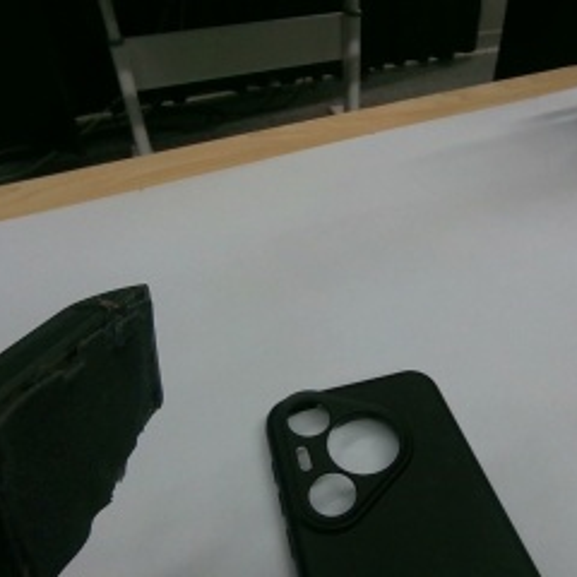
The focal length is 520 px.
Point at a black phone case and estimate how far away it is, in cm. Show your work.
Location: (426, 525)
Edge pixels: (284, 510), (482, 471)
Size in the image = sqrt((482 - 284)^2 + (510 - 471)^2) = 202 px
Physical size ≈ 7.5 cm
Distance = focal length * physical size / size in the image = 520 * 7.5 / 202 = 19.3 cm
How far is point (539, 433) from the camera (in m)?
0.22
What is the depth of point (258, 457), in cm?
21.1
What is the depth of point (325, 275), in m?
0.30
